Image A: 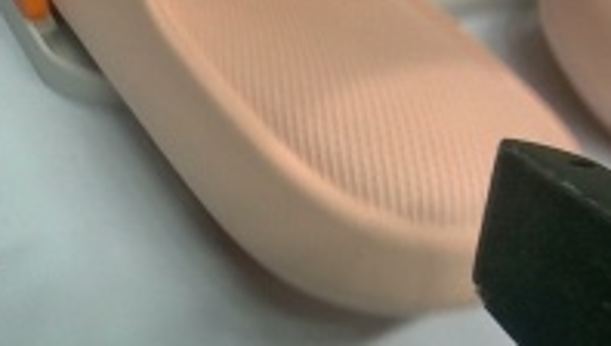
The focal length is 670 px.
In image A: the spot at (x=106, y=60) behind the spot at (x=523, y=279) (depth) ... 71mm
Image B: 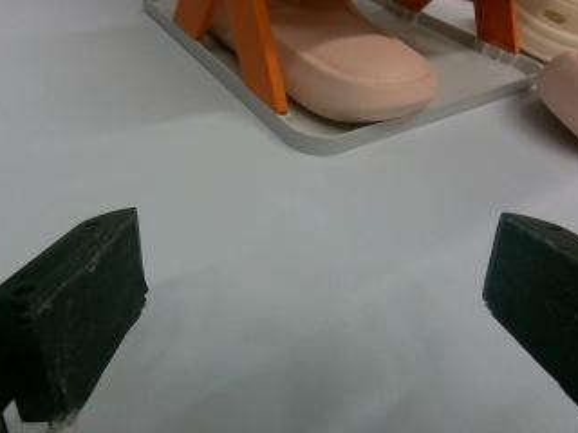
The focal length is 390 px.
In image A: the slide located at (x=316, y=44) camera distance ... 184mm
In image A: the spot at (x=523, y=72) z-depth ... 266mm
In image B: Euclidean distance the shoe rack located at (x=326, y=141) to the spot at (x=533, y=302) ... 140mm
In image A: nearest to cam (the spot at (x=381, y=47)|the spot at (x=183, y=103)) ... the spot at (x=183, y=103)
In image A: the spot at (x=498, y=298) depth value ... 106mm
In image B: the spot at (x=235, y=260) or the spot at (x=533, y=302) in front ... the spot at (x=533, y=302)
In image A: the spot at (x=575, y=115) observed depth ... 257mm
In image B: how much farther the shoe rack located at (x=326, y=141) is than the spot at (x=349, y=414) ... 88mm
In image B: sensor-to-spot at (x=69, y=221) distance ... 158mm
